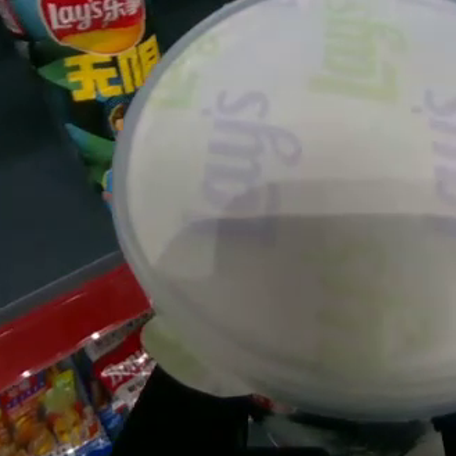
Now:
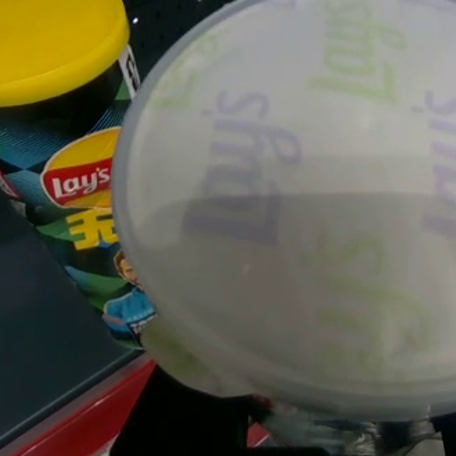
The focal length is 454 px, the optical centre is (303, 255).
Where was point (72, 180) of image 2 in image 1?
[67, 9]
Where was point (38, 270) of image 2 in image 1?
[54, 174]
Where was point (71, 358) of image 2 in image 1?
[75, 245]
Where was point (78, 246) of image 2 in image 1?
[76, 96]
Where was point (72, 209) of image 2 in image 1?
[70, 49]
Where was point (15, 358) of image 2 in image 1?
[25, 242]
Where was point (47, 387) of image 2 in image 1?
[51, 267]
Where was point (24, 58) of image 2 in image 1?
out of view
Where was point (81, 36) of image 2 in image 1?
out of view
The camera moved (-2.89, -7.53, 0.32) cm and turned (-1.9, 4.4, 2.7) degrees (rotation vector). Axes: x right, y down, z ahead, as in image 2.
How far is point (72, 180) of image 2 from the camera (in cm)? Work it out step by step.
In image 1: (67, 9)
Lens distortion: small
Corrected for the turn = (67, 9) rotated by (1.9, -4.4, -2.7) degrees = (3, -10)
Parallax in y = -10 - 180 = -190 px
Pixels from centre = -10 - 255 = -265 px
Depth = (focal length * move down - pixels from centre * move ahead) / parallax = (454 * (-7.53) - (-265) * 0.32) / (-190) = (-3418.62 - (-84.8)) / (-190) = -3333.82 / (-190) = 17.5 cm
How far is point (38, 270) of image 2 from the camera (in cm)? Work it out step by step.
In image 1: (54, 174)
Lens distortion: small
Corrected for the turn = (54, 174) rotated by (1.9, -4.4, -2.7) degrees = (1, 167)
Parallax in y = 167 - 270 = -103 px
Pixels from centre = 167 - 255 = -88 px
Depth = (focal length * move down - pixels from centre * move ahead) / parallax = (454 * (-7.53) - (-88) * 0.32) / (-103) = (-3418.62 - (-28.16)) / (-103) = -3390.46 / (-103) = 32.9 cm
